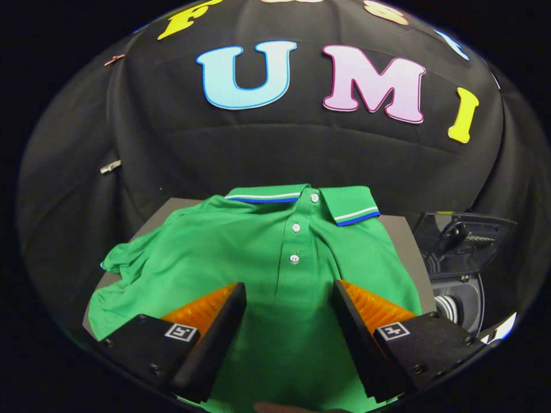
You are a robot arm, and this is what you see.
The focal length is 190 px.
(1) Is the surface at 328,170 nearer to the camera than the grey table at 407,241, or the other way round?
Solution: the grey table at 407,241
(2) How much farther from the camera is the surface at 248,177 than the surface at 168,257?
Solution: 54.5 centimeters
(3) What's the length of the vector from the surface at 378,305 to the grey table at 407,241?
Solution: 13.9 centimeters
